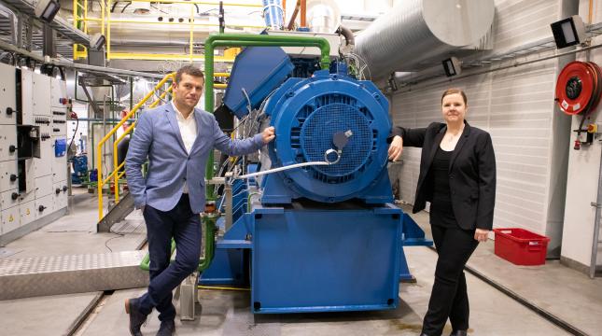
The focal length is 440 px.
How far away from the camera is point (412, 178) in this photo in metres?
7.81

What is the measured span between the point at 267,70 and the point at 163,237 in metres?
1.40

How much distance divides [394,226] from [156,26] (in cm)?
660

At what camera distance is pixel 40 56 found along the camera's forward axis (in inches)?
225

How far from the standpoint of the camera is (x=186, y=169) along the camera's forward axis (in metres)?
2.42

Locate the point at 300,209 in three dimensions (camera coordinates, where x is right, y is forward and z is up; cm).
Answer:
(-1, 280, -27)

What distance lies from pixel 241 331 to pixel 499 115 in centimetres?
405

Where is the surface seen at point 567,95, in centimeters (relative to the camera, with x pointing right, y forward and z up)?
(249, 407, 67)

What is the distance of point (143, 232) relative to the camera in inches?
214

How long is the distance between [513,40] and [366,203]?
334 cm

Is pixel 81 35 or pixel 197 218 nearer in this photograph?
pixel 197 218

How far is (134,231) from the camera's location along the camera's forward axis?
5.44 meters

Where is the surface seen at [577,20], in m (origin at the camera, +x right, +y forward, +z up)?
(2.40, 3.79, 1.28)

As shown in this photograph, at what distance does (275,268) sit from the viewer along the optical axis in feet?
9.29

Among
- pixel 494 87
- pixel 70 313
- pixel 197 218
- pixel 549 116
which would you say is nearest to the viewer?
pixel 197 218

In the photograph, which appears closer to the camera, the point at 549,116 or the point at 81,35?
the point at 549,116

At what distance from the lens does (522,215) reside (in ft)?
16.0

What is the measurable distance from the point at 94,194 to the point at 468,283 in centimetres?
704

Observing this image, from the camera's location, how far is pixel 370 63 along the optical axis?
6.32m

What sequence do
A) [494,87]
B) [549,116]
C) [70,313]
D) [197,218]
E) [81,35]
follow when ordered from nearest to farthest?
[197,218] → [70,313] → [549,116] → [494,87] → [81,35]

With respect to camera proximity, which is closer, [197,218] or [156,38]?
[197,218]

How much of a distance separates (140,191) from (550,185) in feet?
13.1

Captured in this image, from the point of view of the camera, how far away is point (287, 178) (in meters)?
2.78
